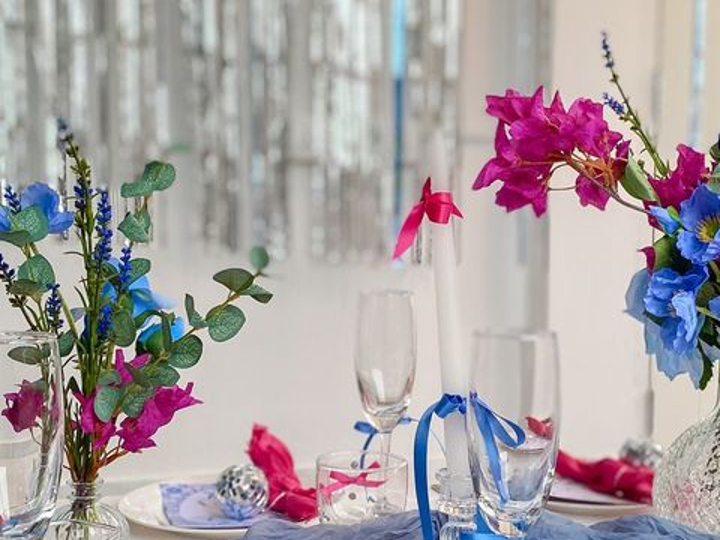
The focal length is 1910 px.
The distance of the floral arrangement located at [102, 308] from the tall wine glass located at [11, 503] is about 252 mm.
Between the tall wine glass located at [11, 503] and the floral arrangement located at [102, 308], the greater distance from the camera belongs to the floral arrangement.
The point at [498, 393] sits 1157 mm from the camera.
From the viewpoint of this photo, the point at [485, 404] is 1155 mm away.
